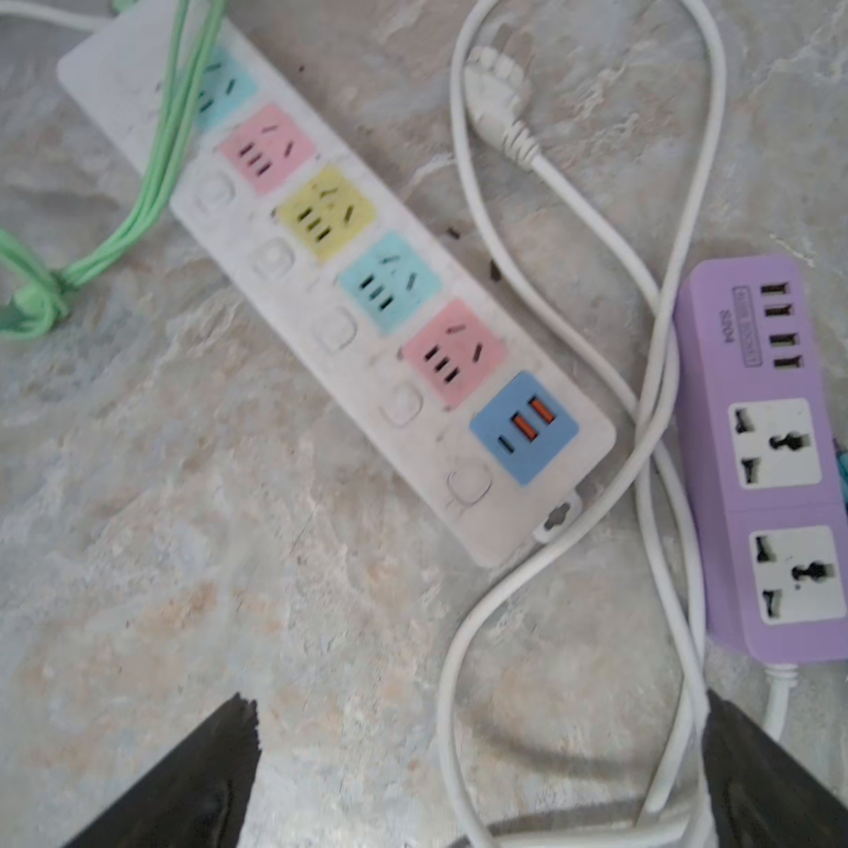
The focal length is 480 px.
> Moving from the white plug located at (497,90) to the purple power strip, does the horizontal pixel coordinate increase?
Yes
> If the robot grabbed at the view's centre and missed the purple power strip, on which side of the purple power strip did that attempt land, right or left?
Left
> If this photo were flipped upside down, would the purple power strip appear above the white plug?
Yes
